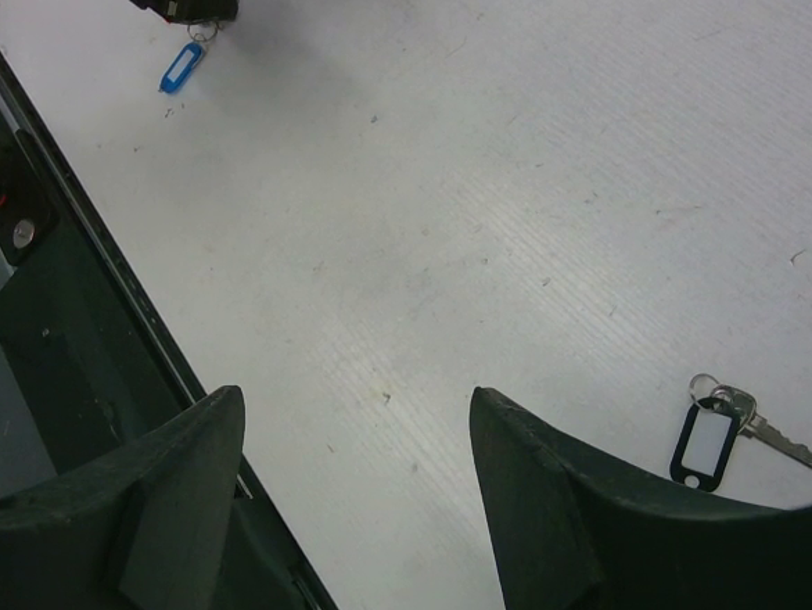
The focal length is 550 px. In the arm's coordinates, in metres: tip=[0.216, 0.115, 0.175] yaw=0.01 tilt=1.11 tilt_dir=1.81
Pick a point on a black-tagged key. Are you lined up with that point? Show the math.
Black-tagged key: at (711, 429)
Going straight down, the gripper lands at: (490, 418)
Error right in the image: about 0.108 m
Error up in the image: about -0.006 m
Image right, in the arm's axes = (cos(yaw), sin(yaw)) = (cos(0.01), sin(0.01)) = (1.000, 0.010)
Image up, in the arm's axes = (-sin(yaw), cos(yaw)) = (-0.010, 1.000)
Move = error right * image right + error up * image up = 0.108 * (1.000, 0.010) + (-0.006) * (-0.010, 1.000) = (0.108, -0.005) m
Target = tip + move = (0.216, 0.115) + (0.108, -0.005) = (0.324, 0.110) m
Length of the move = sqrt(0.108^2 + (-0.005)^2) = 0.108 m
Lined up (within 0.02 m)? 0.108 >= 0.02, so no
